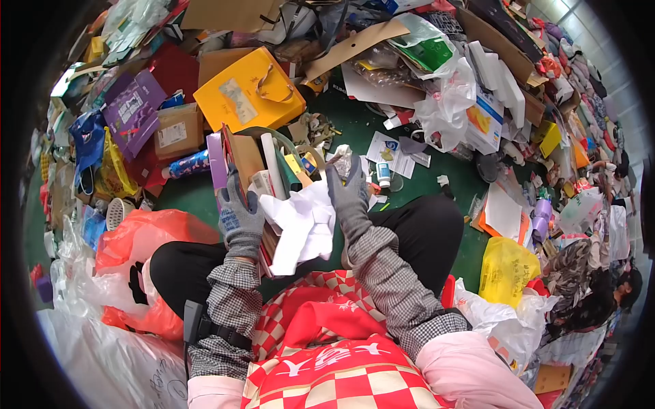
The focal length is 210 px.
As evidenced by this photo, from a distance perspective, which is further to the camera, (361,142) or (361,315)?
(361,142)

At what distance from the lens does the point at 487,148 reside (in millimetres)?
811

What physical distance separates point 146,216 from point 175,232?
0.358ft

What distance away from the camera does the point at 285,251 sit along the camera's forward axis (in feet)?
1.032

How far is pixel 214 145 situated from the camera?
393 millimetres

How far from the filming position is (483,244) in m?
0.870

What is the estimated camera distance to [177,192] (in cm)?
72.0

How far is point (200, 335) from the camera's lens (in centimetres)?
21.4

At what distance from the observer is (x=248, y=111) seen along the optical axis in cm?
65.7

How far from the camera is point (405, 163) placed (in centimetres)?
85.4

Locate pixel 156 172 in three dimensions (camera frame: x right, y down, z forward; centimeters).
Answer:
(-78.0, -14.7, 62.8)

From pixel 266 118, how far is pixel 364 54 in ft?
1.534

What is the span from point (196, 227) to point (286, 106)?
1.720 feet

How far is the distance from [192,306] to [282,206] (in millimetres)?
251

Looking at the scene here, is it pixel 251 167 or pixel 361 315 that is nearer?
pixel 361 315

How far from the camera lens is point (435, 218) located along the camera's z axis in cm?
36.4

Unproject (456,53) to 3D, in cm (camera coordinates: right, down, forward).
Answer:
(46.4, -61.3, 57.1)

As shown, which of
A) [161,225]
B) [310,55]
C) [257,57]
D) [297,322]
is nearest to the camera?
[297,322]

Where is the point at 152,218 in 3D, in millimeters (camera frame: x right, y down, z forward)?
(-473, 28, 371)

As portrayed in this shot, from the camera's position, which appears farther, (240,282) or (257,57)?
(257,57)

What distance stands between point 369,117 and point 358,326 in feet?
2.720

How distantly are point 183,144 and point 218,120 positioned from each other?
19.5cm

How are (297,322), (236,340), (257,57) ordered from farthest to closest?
1. (257,57)
2. (297,322)
3. (236,340)
